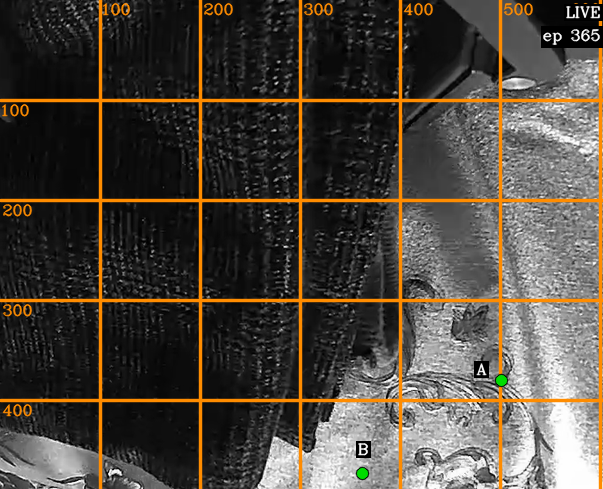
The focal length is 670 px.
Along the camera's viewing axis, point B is 0.227 m out.
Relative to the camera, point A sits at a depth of 0.186 m.
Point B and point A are 0.069 m apart.
